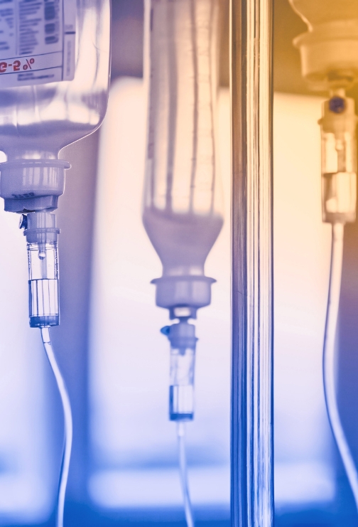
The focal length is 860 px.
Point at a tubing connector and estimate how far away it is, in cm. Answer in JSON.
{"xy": [42, 267], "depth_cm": 62.5}
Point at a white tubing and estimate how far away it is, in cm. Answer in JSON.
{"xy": [66, 424], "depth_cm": 63.8}
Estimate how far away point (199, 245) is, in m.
0.620
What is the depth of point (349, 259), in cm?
64.5
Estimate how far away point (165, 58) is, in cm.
62.4
